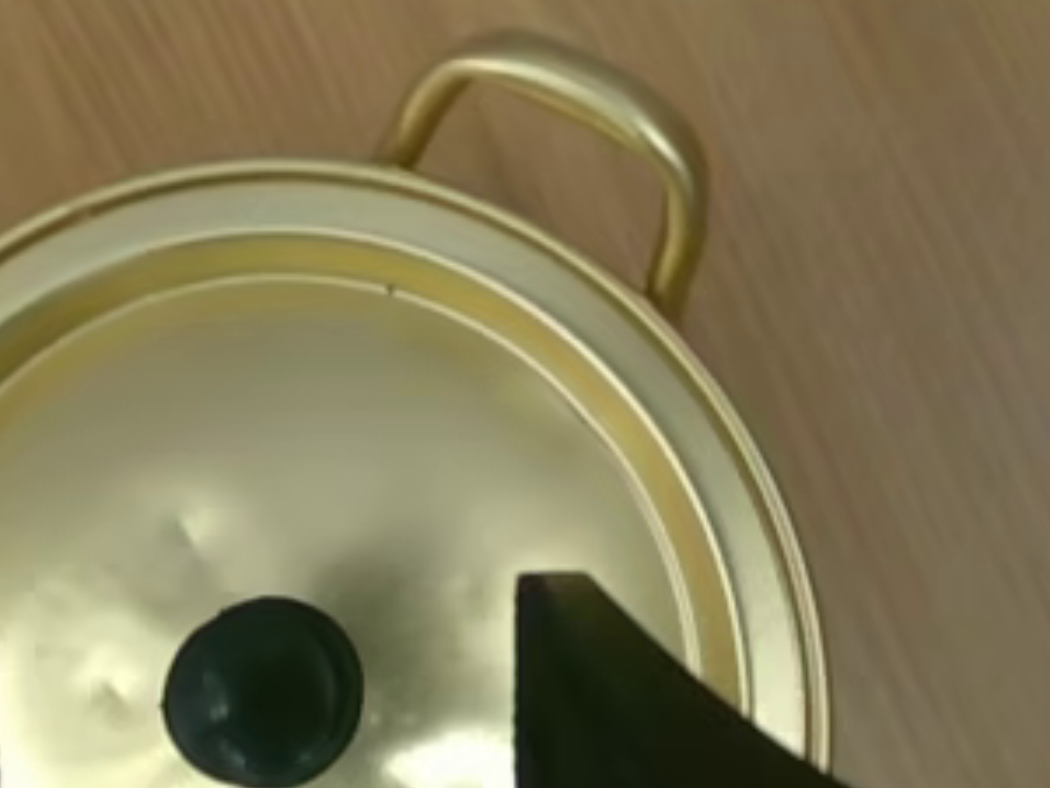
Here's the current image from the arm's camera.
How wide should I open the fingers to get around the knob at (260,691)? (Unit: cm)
Probably around 2.7 centimeters.
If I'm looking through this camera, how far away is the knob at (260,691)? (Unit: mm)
Looks like 184 millimeters.
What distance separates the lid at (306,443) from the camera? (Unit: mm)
The camera is 213 millimeters from the lid at (306,443).
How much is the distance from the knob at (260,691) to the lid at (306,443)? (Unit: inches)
The distance is about 1.7 inches.
